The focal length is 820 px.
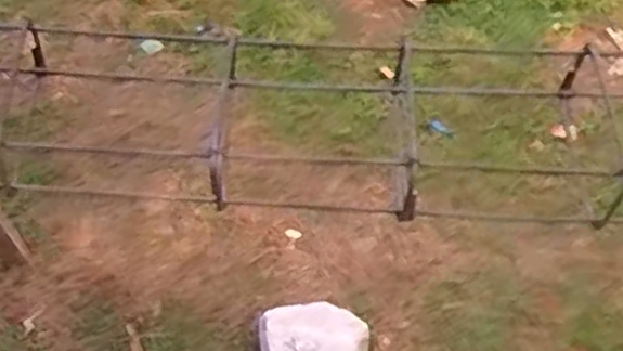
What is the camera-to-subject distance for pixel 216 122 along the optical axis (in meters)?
1.941

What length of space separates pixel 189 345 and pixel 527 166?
0.878m

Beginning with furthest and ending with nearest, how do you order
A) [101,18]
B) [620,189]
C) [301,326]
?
[101,18], [620,189], [301,326]

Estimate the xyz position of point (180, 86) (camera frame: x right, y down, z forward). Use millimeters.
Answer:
(-322, -220, 2016)

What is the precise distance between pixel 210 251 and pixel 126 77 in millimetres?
555

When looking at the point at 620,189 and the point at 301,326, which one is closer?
the point at 301,326

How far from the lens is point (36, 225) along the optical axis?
1710mm

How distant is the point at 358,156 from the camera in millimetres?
1915

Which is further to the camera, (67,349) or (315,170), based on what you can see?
(315,170)

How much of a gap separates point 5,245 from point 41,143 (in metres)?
0.302

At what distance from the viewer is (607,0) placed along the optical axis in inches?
87.31

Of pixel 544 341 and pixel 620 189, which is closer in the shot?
pixel 544 341

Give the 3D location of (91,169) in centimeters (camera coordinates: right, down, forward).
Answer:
(-50.0, -1.4, 184.6)

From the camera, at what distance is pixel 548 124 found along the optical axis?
6.526 ft

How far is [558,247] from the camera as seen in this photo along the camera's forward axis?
5.931 ft

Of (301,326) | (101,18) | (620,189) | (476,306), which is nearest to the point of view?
(301,326)

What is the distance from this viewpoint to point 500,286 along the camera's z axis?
68.14 inches

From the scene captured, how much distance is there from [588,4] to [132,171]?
49.37 inches

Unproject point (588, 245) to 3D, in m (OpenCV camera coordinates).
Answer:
(0.595, 0.151, 1.817)

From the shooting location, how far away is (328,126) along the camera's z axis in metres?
1.956

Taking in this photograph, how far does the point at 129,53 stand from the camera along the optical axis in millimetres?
2086

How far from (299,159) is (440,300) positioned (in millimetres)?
455

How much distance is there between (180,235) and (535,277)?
2.479 ft
